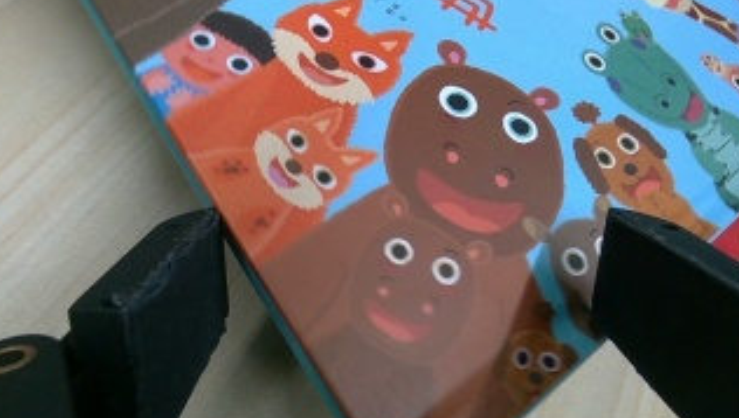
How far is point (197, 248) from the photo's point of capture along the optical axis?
0.08m

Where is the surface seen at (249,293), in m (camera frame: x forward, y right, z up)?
(0.116, -0.028, -0.019)

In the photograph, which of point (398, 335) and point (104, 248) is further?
point (104, 248)

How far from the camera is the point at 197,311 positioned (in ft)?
0.26

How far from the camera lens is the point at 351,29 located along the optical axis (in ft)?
0.39

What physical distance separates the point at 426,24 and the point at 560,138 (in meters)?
0.04

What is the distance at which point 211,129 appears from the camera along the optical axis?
0.10m

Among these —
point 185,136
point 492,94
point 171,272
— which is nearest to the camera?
point 171,272

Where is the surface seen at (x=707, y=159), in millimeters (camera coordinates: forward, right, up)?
(132, 88, 13)

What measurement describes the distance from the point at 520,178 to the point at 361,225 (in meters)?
0.04

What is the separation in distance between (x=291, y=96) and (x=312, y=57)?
0.01m

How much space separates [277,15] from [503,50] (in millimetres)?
58

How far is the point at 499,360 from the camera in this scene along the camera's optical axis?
0.09 m

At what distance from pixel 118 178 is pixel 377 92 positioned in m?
0.07

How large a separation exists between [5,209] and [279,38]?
0.253ft

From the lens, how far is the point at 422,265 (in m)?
0.09

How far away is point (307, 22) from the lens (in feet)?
0.38

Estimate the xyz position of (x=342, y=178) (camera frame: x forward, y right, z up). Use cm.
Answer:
(9.6, -0.5, 0.6)

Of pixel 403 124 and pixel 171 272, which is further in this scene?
pixel 403 124

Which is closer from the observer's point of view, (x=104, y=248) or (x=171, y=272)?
(x=171, y=272)

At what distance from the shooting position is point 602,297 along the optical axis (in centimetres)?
9.2

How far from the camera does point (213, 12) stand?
109 millimetres

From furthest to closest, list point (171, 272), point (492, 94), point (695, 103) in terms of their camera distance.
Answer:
point (695, 103)
point (492, 94)
point (171, 272)
